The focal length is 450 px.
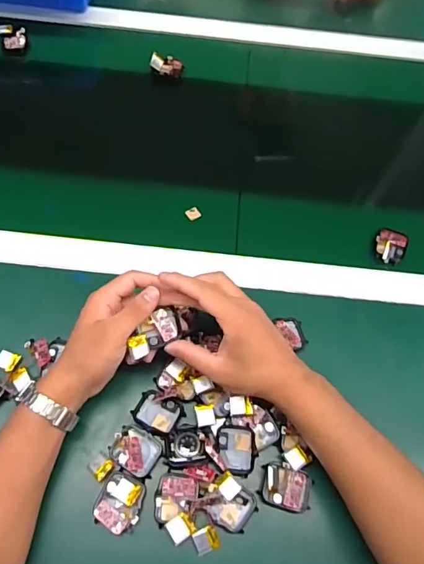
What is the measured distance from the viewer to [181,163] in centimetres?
131.7

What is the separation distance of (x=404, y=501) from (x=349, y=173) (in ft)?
3.093

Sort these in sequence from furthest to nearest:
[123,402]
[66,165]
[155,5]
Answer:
[66,165] > [155,5] > [123,402]

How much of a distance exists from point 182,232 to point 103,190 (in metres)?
0.120

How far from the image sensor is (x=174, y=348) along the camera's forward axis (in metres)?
0.414

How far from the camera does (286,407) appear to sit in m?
0.390

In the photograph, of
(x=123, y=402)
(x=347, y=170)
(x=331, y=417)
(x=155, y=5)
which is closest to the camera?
(x=331, y=417)

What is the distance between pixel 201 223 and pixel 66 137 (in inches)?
35.49

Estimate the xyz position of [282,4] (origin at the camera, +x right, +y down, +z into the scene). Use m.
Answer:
(0.123, -0.486, 0.797)

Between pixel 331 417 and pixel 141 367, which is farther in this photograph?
pixel 141 367

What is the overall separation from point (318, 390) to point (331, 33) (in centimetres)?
64.4

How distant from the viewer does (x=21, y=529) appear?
1.174 feet

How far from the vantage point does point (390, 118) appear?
1.054 m

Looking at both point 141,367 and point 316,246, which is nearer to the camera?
point 141,367

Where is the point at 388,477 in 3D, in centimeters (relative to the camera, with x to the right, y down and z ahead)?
(14.1, 15.7, 36.1)

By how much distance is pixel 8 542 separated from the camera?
34.7cm

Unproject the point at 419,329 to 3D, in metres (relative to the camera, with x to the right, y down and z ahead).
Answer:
(0.238, 0.055, 0.524)

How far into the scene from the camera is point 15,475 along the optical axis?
0.358 meters

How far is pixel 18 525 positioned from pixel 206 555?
16.1 cm

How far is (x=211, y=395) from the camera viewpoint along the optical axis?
17.74 inches

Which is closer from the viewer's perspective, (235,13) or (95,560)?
(95,560)

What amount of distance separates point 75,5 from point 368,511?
761 millimetres

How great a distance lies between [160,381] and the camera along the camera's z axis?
17.65 inches
